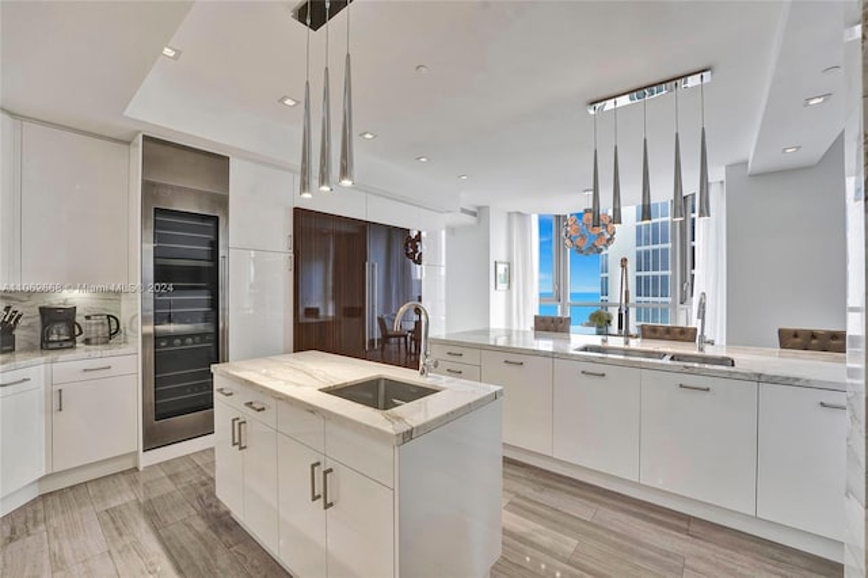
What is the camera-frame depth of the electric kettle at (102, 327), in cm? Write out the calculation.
Opposite edges: (83, 328), (121, 328)
Actual size parallel to the image plane ≈ 30.6 cm
Size in pixels = 121 - 83 = 38 px
Focal length ≈ 370 px
Distance from the camera = focal length * actual size / size in pixels = 370 * 30.6 / 38 = 297.9 cm
